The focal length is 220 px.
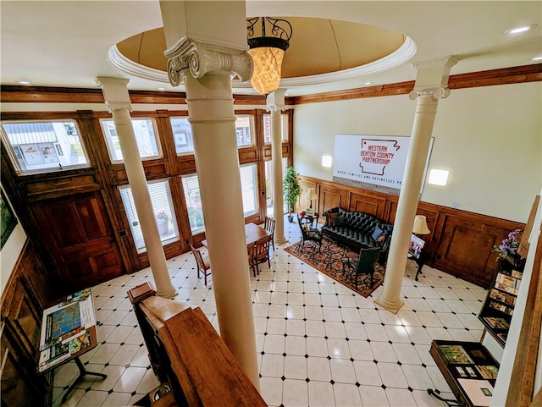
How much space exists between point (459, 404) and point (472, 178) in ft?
12.0

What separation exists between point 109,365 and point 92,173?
130 inches

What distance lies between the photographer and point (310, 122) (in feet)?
22.1

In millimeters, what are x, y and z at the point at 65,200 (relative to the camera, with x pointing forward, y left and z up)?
(4176, 3812, 63)

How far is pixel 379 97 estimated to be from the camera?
5.14 meters

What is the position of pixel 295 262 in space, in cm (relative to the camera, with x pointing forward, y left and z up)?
(541, -60, -143)

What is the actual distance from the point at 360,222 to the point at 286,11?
5.18 metres

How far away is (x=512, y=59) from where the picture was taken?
285 centimetres

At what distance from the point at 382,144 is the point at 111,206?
6.15m

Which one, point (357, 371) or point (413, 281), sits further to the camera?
point (413, 281)

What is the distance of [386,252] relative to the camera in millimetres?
4883

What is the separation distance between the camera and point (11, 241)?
321 centimetres

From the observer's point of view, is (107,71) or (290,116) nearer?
(107,71)

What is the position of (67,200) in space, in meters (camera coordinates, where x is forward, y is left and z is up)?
(4.19, 3.79, 0.06)

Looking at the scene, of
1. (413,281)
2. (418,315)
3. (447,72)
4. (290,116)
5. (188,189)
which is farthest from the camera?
(290,116)

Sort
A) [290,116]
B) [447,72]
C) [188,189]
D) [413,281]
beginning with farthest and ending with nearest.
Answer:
[290,116]
[188,189]
[413,281]
[447,72]

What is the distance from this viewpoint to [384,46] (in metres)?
3.04

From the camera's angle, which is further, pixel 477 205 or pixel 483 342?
pixel 477 205

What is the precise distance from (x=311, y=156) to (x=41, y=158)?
614cm

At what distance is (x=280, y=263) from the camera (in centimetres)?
540

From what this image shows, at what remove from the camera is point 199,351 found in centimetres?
132

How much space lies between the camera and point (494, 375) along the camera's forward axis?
94.0 inches

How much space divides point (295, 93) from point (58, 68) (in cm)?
475
